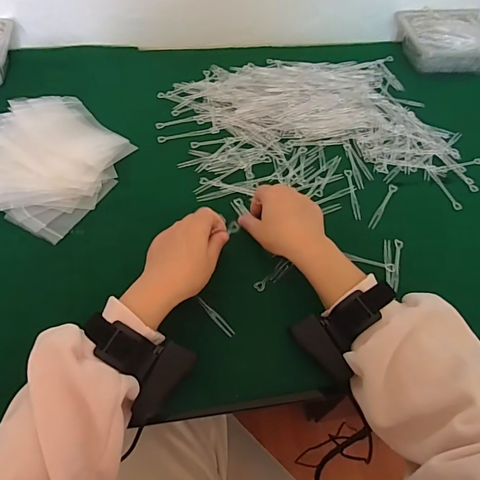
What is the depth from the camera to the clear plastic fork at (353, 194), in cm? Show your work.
Edge pixels: (347, 169), (358, 220)
Real size across the view ≈ 7.2 cm
Size in pixels = √((358 − 347)² + (220 − 169)²) = 52 px
Focal length ≈ 410 px
Depth = focal length × real size / size in pixels = 410 × 7.2 / 52 = 56.8 cm
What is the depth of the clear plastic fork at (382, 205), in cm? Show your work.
Edge pixels: (394, 185), (371, 229)
Real size across the view ≈ 6.8 cm
Size in pixels = √((394 − 371)² + (229 − 185)²) = 50 px
Depth = focal length × real size / size in pixels = 410 × 6.8 / 50 = 55.8 cm
